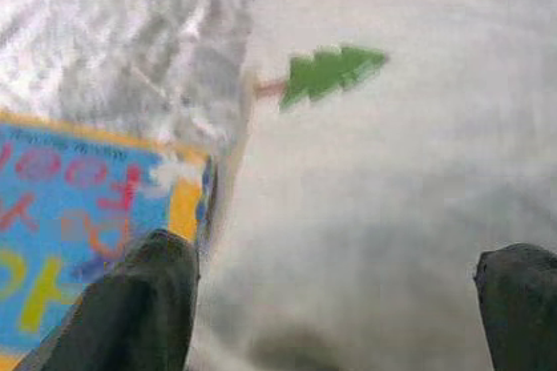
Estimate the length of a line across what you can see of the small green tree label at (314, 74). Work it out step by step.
Physical size: about 6.0 cm
Edge pixels: (256, 91), (386, 55)
Size in the image = sqrt((386 - 256)^2 + (91 - 55)^2) = 135 px
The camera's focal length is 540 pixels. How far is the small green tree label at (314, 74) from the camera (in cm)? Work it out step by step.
Depth = focal length * physical size / size in the image = 540 * 6.0 / 135 = 24.0 cm
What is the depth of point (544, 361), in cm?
7.7
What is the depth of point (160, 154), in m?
0.36
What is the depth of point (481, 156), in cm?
18.5
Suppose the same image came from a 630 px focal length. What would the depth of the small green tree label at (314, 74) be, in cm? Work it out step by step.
Depth = focal length * physical size / size in the image = 630 * 6.0 / 135 = 28.0 cm
